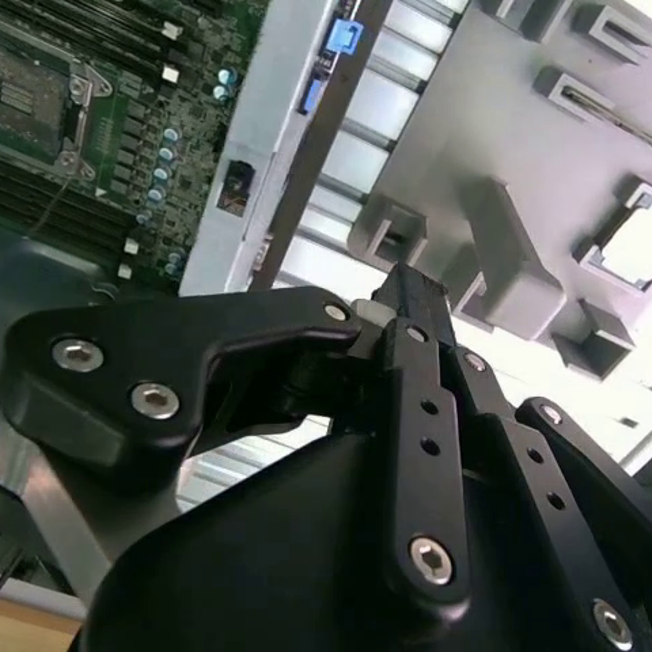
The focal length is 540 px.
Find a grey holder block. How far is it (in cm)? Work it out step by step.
Location: (595, 359)
Endpoints: (573, 369), (614, 315)
Size in the image = √((614 − 573)² + (369 − 315)²) = 68 px
Real size ≈ 4.9 cm
Depth = focal length × real size / size in the image = 540 × 4.9 / 68 = 38.9 cm
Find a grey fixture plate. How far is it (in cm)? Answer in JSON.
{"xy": [482, 122], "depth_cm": 32.9}
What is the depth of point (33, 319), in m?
0.073
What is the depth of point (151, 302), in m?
0.088
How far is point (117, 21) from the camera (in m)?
0.293
